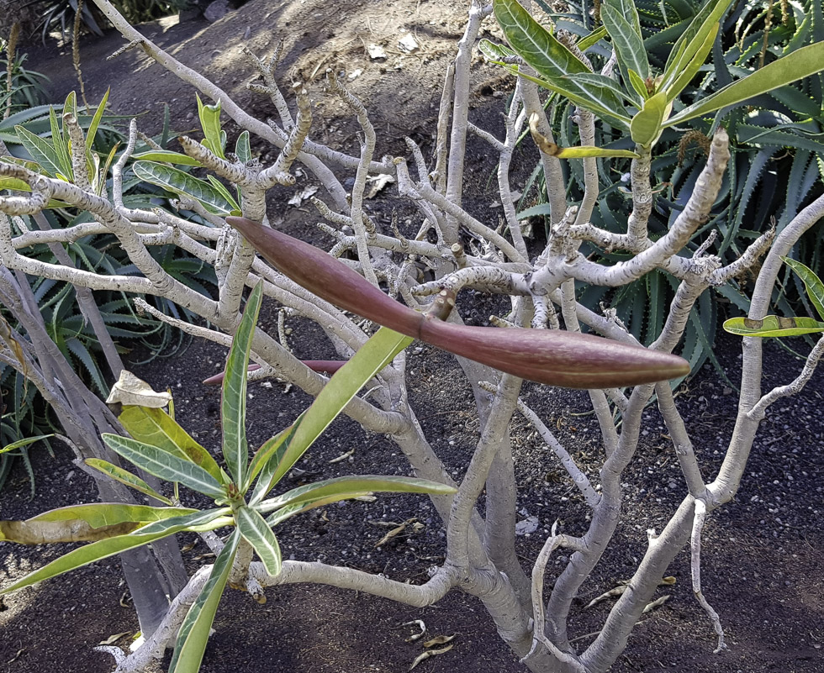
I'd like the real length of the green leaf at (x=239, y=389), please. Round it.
10 cm
